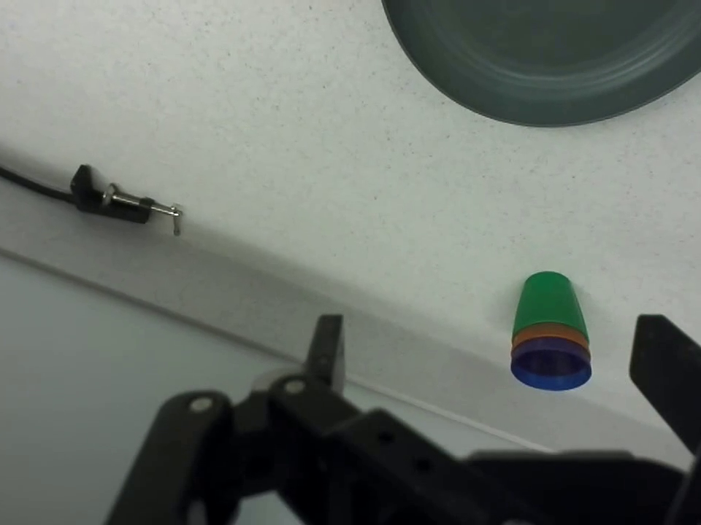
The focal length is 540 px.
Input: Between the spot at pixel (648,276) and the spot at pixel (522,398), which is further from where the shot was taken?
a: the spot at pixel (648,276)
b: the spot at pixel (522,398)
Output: b: the spot at pixel (522,398)
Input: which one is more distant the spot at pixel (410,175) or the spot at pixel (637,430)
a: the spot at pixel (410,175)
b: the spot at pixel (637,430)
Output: b: the spot at pixel (637,430)
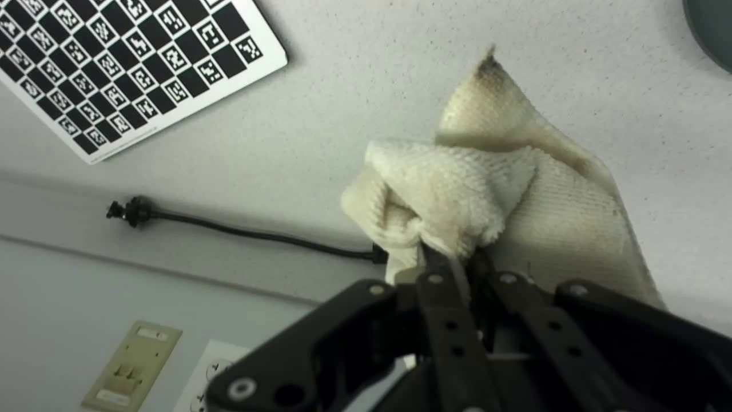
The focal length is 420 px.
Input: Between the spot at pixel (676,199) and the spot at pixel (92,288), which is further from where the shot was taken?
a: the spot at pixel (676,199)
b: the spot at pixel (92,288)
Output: b: the spot at pixel (92,288)
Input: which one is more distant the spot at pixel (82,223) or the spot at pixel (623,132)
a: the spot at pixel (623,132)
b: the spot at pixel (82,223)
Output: b: the spot at pixel (82,223)
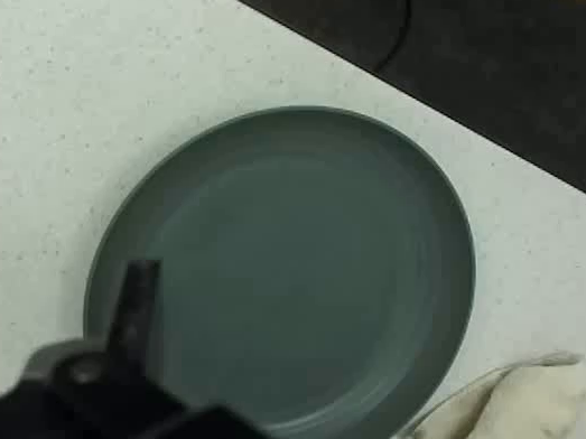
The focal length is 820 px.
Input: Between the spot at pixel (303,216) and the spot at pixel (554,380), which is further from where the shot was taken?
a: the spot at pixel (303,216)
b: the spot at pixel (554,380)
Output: b: the spot at pixel (554,380)
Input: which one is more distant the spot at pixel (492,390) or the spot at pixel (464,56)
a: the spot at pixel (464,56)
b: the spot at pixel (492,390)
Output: a: the spot at pixel (464,56)
